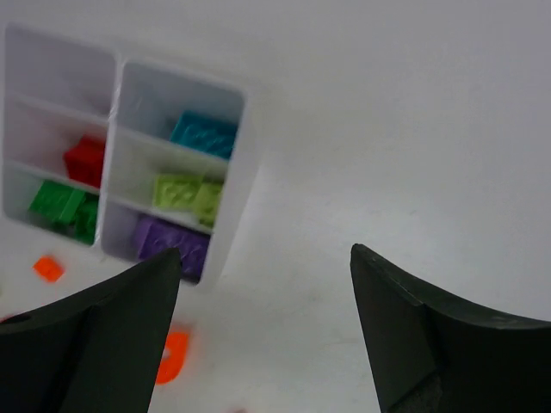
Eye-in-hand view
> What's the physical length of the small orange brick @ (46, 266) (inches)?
1.0 inches.
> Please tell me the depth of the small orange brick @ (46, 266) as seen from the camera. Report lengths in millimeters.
342 millimeters.
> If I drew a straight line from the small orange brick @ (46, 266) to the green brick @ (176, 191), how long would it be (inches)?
6.1 inches.
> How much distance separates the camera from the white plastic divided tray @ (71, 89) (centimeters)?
32.3 centimeters.
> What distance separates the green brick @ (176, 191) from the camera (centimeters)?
33.5 centimeters.
